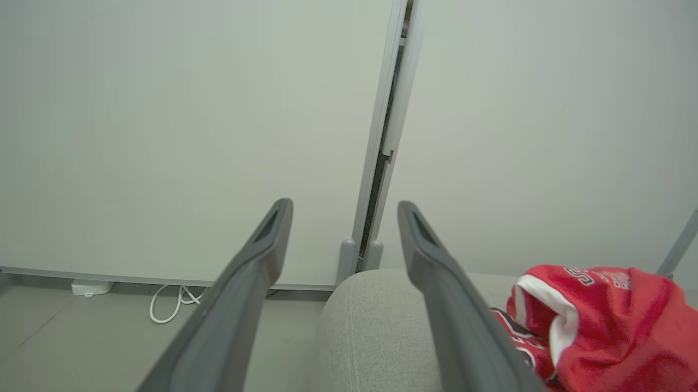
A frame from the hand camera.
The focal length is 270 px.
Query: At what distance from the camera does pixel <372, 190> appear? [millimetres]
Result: roughly 709mm
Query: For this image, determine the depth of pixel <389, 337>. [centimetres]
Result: roughly 32.2cm
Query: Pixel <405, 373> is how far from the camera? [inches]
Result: roughly 10.9in
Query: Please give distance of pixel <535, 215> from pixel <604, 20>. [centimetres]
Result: roughly 50.4cm
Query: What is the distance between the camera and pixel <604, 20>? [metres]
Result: roughly 0.571m
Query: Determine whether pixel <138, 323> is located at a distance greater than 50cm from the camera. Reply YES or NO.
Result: YES
